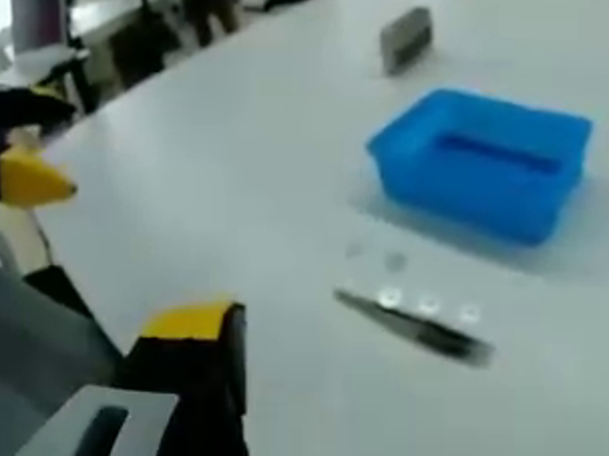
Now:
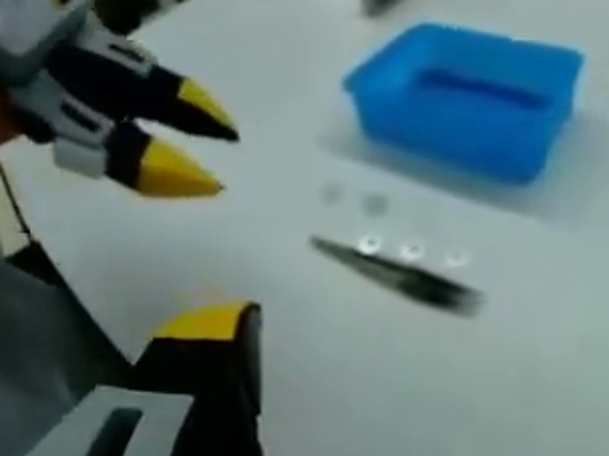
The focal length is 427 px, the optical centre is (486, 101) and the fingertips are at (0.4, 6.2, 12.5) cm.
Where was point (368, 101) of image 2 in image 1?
[390, 163]
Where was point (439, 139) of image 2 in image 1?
[456, 202]
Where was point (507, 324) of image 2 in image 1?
[517, 372]
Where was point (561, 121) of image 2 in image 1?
[571, 185]
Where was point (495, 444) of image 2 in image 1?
out of view
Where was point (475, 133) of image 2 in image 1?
[489, 198]
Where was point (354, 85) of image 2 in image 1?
[376, 148]
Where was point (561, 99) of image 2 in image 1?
[571, 164]
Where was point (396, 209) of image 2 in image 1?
[415, 266]
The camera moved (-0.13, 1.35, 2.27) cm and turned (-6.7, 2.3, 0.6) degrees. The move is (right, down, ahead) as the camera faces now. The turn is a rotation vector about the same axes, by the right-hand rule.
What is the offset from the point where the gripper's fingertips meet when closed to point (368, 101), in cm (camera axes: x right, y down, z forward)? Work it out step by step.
Same point in image 1: (390, 163)
Lens distortion: too large to triangulate
Depth by eye ≈ 32.8 cm
Right of the camera ≈ -9.3 cm
Down from the camera ≈ 0.0 cm
From the fingertips = (right, down, depth) − fingertips = (-9.3, 0.0, 32.8) − (0.4, 6.2, 12.5) = (-9.7, -6.2, 20.3) cm
Would the fingertips close on that exact spot? no
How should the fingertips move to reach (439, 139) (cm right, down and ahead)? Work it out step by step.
Same point in image 1: (456, 202)
Lens distortion: too large to triangulate
Depth by eye ≈ 31.8 cm
Right of the camera = (x − centre x) × depth / focal length = (439 − 486) × 31.8 / 427 = -3.5 cm
Down from the camera = (y − centre y) × depth / focal length = (139 − 101) × 31.8 / 427 = 2.8 cm
From the fingertips = (right, down, depth) − fingertips = (-3.5, 2.8, 31.8) − (0.4, 6.2, 12.5) = (-3.9, -3.4, 19.3) cm
Would the fingertips close on that exact spot? no
